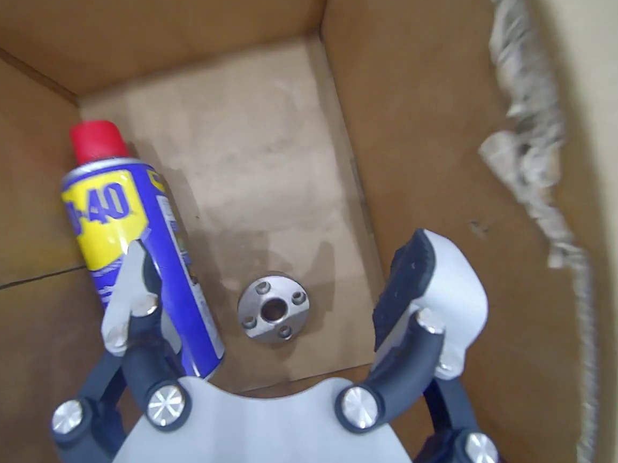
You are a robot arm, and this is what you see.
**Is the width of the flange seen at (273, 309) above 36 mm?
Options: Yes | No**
Yes

